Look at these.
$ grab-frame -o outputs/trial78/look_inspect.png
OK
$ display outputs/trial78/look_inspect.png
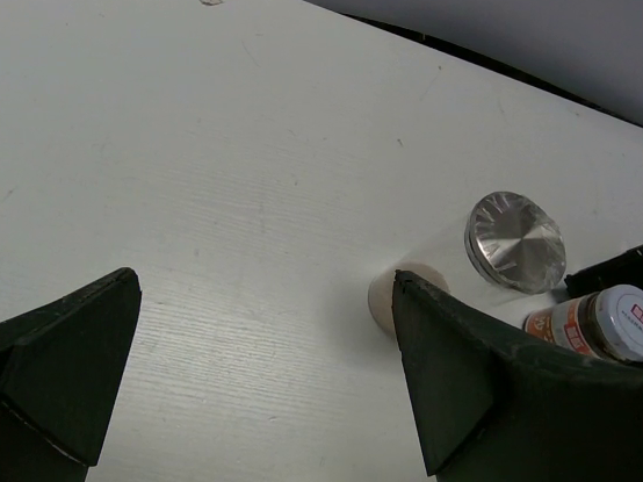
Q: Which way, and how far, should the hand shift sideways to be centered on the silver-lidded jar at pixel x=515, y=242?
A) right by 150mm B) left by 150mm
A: A
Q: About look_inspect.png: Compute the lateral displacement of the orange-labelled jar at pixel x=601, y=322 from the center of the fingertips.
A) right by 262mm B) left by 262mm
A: A
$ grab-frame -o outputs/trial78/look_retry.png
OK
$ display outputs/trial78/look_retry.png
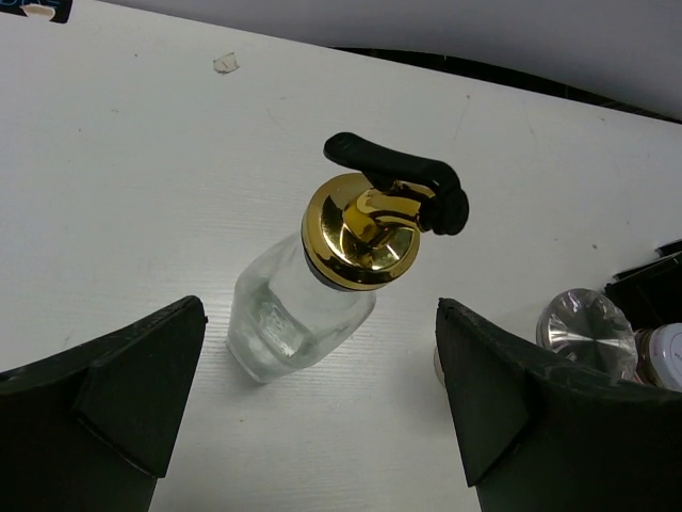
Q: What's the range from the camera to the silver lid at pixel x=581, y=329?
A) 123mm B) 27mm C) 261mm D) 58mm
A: C
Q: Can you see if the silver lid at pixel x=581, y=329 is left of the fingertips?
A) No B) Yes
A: A
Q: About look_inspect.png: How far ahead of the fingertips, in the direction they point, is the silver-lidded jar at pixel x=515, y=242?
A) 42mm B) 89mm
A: B
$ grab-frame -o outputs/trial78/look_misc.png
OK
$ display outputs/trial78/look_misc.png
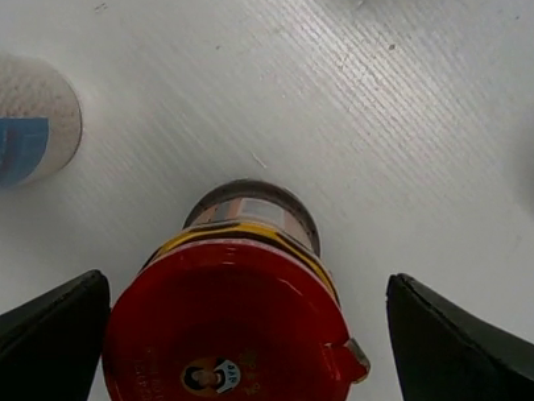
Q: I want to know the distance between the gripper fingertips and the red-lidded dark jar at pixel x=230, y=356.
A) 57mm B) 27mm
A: B
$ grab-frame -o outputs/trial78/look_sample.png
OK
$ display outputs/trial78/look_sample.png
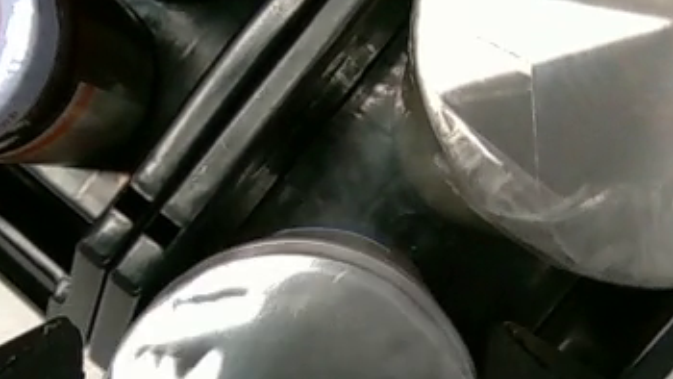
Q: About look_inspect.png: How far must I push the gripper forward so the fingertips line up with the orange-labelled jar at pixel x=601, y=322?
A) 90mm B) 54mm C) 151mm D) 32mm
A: A
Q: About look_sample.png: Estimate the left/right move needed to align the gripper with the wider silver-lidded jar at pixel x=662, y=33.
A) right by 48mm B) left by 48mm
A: A
